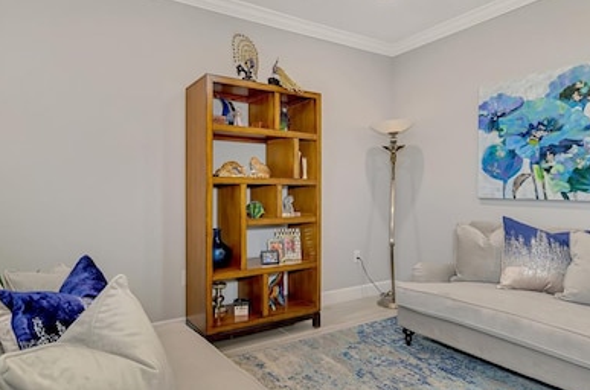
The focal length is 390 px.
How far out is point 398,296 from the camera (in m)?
2.79

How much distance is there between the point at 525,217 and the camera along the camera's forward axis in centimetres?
320

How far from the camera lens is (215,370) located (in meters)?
1.48

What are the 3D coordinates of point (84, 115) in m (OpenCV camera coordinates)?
(-1.48, -0.56, 2.71)

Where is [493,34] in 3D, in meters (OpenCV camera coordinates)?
(1.71, -1.39, 3.41)

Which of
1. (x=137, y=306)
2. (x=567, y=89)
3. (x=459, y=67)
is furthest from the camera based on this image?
(x=459, y=67)

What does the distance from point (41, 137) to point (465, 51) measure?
3.55 meters

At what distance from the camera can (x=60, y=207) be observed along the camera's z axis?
2642mm

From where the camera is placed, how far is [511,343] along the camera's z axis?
2240mm

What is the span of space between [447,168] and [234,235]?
7.06ft

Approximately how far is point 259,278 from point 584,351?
2.08 m

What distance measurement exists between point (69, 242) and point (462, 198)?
3278 millimetres

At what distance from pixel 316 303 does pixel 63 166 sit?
2172mm

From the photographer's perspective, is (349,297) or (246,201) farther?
(349,297)

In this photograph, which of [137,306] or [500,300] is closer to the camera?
[137,306]

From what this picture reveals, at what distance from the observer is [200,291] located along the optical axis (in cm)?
287

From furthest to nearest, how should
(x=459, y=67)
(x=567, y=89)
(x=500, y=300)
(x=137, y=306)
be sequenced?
(x=459, y=67), (x=567, y=89), (x=500, y=300), (x=137, y=306)

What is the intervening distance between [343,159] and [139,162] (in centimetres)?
200

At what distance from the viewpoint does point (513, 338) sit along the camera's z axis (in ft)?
7.22

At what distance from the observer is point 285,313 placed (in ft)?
10.4

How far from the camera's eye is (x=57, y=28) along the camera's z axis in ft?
8.58

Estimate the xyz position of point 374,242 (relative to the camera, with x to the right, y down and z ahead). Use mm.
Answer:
(853, 521, 4252)
